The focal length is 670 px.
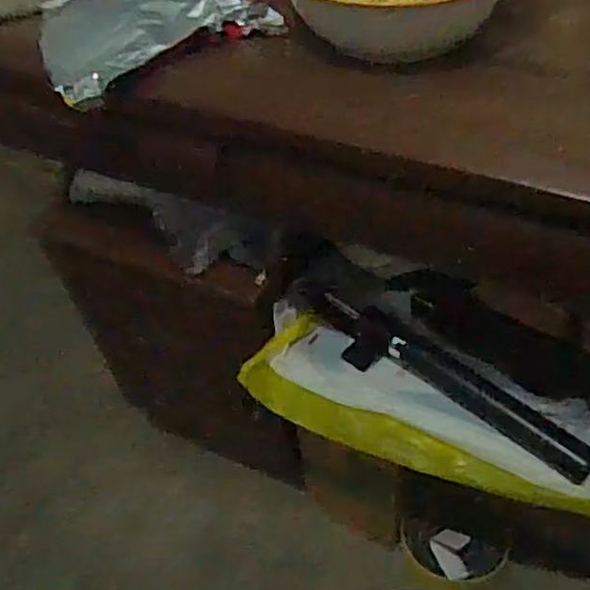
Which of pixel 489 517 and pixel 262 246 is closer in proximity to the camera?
pixel 262 246

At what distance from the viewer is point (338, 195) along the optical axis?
2.251ft

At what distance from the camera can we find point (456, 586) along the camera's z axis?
2.740 feet

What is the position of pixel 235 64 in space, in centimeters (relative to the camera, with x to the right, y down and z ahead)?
(-5.0, -19.4, 58.6)

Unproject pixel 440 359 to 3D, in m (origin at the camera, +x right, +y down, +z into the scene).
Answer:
(0.151, 0.067, 0.686)

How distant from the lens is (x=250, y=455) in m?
0.94

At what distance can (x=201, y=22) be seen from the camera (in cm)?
55.1

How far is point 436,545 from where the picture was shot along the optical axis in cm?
84.1

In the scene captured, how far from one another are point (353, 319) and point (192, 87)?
0.28m

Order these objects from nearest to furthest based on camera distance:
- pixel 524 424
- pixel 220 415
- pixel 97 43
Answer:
pixel 97 43
pixel 524 424
pixel 220 415

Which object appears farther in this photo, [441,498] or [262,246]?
[441,498]

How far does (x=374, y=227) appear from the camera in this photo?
0.69 metres

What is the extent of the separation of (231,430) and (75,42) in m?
0.55

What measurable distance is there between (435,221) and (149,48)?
12.08 inches

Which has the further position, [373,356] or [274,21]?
[373,356]

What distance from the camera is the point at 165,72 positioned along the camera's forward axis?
1.867 ft

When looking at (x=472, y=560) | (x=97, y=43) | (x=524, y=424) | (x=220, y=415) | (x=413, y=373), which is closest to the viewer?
(x=97, y=43)

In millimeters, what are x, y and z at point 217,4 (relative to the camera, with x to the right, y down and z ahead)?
(-62, -235, 568)

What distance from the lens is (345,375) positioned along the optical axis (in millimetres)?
698

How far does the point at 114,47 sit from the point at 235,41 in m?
0.10

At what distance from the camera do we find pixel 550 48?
67.2cm

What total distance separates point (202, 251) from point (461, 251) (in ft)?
0.86

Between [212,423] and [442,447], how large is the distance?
419 millimetres
